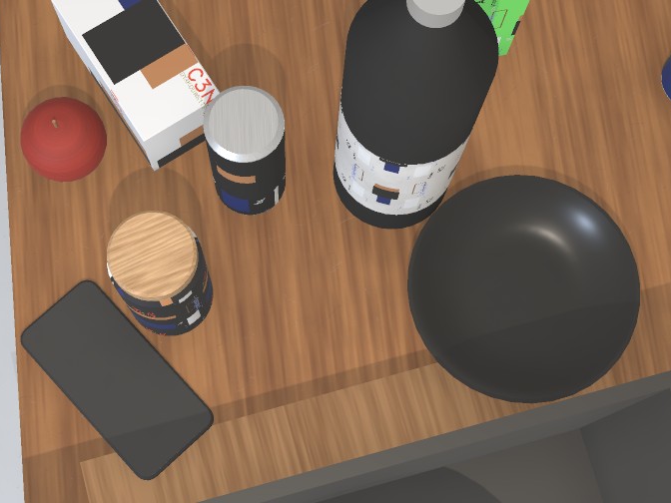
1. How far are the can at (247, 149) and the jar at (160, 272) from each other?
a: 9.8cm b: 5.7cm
a: 9.8cm
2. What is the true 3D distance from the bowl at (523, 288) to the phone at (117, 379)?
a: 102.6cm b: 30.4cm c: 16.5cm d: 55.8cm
b: 30.4cm
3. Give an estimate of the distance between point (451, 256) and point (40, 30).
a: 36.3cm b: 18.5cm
a: 36.3cm
